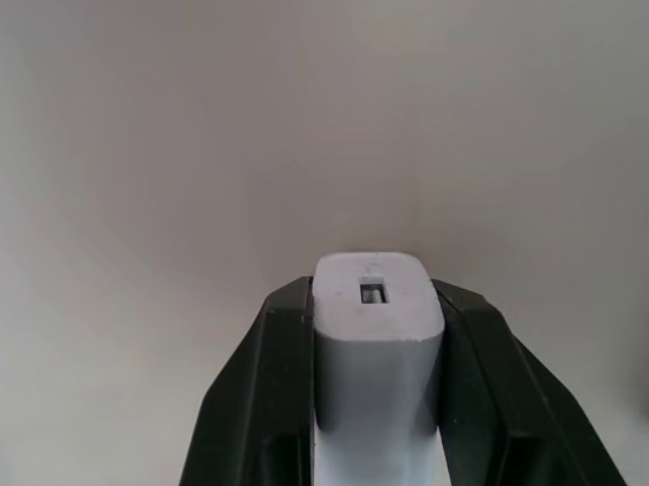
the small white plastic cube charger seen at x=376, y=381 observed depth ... 8 cm
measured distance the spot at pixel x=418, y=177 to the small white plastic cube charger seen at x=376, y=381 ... 4 cm
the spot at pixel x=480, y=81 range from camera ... 9 cm
